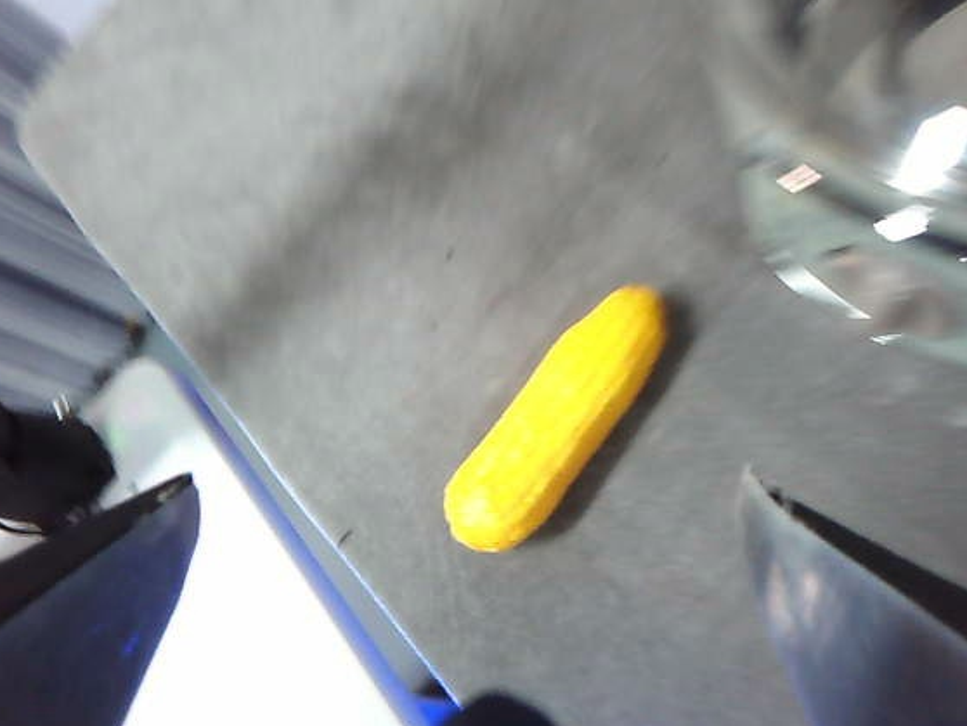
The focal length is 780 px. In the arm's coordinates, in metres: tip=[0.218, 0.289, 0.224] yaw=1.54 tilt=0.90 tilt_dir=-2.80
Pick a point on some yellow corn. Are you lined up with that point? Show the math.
Yellow corn: pixel (512, 480)
Spot straight below the gripper: (706, 623)
Gap right in the picture ~ -0.066 m
Gap up in the picture ~ 0.054 m
Picture right, in the arm's axes = (cos(yaw), sin(yaw)) = (cos(1.54), sin(1.54)) = (0.031, 1.000)
Picture up, in the arm's axes = (-sin(yaw), cos(yaw)) = (-1.000, 0.031)
Move = gap right * picture right + gap up * picture up = -0.066 * (0.031, 1.000) + 0.054 * (-1.000, 0.031) = (-0.056, -0.064) m
Target = tip + move = (0.218, 0.289) + (-0.056, -0.064) = (0.162, 0.225) m
Distance to move = sqrt((-0.056)**2 + (-0.064)**2) = 0.085 m
Lined up (within 0.02 m)? 0.085 >= 0.02, so no
